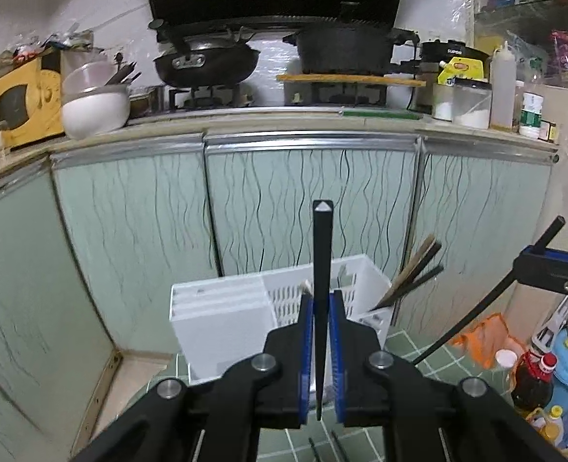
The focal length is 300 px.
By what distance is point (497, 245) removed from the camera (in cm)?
65.8

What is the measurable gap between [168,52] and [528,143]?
3.187 ft

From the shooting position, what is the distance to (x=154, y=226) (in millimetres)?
666

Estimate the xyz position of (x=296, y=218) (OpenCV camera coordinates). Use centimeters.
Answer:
(2.6, -2.8, 65.2)

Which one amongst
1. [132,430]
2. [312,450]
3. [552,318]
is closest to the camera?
[132,430]

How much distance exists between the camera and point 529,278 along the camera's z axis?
0.124 m

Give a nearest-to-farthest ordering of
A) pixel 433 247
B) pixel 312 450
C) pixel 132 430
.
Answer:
pixel 132 430, pixel 433 247, pixel 312 450

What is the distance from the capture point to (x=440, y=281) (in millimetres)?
704

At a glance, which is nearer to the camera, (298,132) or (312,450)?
(312,450)

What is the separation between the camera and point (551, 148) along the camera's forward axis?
538 mm

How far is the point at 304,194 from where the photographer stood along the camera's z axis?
0.628m

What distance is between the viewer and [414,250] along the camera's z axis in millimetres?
661

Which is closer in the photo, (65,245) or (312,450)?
(312,450)

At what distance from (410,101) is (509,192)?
563mm

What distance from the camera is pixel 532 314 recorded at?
654 mm

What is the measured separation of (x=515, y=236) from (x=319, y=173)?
0.578 m

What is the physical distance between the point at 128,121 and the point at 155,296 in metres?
0.461

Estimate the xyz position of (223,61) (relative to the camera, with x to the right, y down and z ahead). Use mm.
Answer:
(-169, -443, 694)

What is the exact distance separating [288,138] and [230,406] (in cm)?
55.9

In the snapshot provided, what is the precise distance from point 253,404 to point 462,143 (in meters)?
0.664

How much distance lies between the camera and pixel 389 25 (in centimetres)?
85.6

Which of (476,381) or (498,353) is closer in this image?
(476,381)

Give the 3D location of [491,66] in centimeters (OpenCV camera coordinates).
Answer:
(54.7, -45.3, 58.0)
